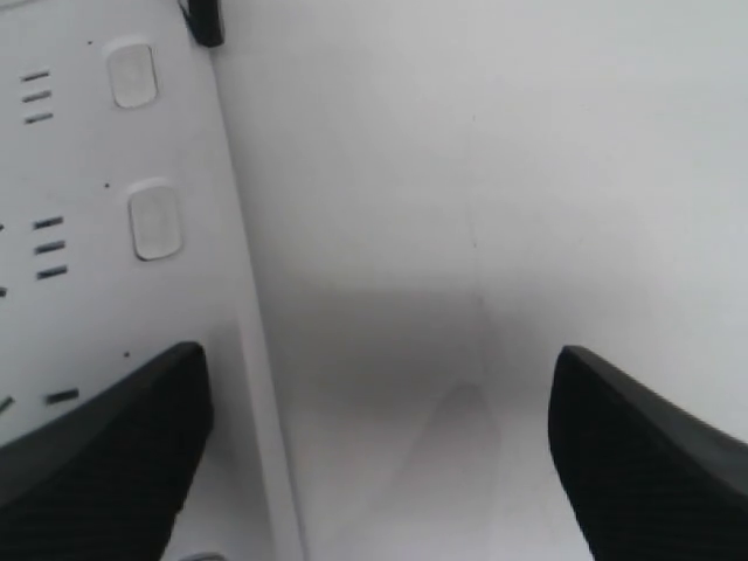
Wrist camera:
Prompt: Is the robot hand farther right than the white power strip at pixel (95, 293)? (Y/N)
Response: Y

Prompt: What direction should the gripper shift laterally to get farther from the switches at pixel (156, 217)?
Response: right

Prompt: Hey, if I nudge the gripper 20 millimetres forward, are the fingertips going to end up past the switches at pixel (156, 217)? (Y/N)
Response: N

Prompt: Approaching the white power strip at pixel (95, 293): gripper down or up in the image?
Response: up

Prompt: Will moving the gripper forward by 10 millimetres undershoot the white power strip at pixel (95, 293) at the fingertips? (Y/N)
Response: Y

